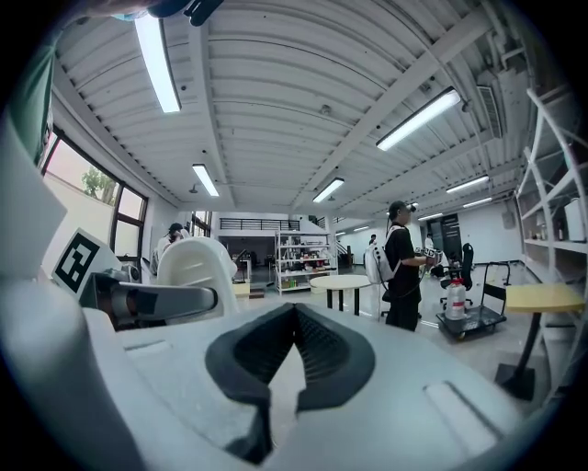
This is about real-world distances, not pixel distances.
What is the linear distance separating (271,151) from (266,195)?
1835mm

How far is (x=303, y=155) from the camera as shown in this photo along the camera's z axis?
7.342 feet

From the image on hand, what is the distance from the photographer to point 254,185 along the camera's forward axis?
313.9 centimetres

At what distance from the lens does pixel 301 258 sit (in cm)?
413.9

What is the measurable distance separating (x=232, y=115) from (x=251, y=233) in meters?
4.656

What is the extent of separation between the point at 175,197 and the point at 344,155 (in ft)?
15.066

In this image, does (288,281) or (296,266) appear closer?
(288,281)

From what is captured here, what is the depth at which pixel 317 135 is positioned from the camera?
5.879 feet

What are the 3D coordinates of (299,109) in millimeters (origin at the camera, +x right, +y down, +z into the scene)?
(42, -1540, 1336)

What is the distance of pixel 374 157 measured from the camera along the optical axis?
2224mm

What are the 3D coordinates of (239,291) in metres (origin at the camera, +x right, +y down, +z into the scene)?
(-0.679, 0.662, 1.509)

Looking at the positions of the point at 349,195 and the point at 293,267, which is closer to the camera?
the point at 349,195

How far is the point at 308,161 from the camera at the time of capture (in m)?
2.431

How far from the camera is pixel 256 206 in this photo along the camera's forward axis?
442.1cm

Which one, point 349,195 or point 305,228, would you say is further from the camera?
point 305,228

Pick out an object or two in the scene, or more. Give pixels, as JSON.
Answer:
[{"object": "soap dish", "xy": [195, 267]}]

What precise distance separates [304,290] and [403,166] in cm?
423.0

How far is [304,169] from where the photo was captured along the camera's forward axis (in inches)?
106.42
